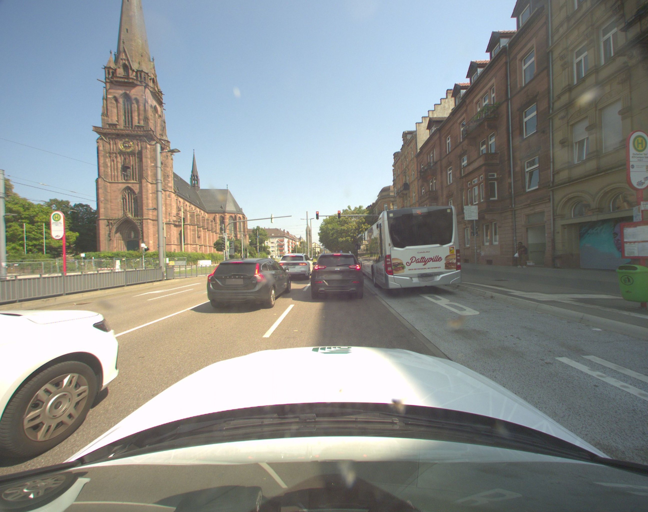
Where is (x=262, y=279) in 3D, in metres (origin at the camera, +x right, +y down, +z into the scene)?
(-1.85, 0.68, 6.74)

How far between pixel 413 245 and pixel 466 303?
7.62ft

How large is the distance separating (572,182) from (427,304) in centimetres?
1314

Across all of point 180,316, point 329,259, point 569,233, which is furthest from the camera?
point 569,233

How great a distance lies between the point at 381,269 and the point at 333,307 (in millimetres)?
2095

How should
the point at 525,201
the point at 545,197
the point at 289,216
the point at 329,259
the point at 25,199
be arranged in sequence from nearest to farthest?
1. the point at 329,259
2. the point at 545,197
3. the point at 525,201
4. the point at 289,216
5. the point at 25,199

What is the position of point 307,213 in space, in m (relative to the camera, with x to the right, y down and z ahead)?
(-4.09, -7.94, 46.98)

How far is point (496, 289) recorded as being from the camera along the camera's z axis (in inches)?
309

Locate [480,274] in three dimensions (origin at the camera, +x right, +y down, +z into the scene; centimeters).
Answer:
(869, 112, 1383)

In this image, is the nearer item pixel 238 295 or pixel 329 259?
pixel 238 295

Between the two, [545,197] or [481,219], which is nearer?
[545,197]

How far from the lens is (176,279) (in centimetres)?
1667

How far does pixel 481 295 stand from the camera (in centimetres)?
770

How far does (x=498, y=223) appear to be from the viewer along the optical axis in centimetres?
1869

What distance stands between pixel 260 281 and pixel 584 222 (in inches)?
702

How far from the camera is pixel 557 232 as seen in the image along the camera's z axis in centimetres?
1440

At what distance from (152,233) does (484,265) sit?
6894 cm

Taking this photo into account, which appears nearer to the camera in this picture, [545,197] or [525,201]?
[545,197]

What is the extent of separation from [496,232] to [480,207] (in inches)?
169

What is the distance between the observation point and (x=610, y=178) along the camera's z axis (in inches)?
454

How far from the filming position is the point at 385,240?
811 cm

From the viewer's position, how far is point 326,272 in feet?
26.1

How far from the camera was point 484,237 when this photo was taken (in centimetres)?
2113
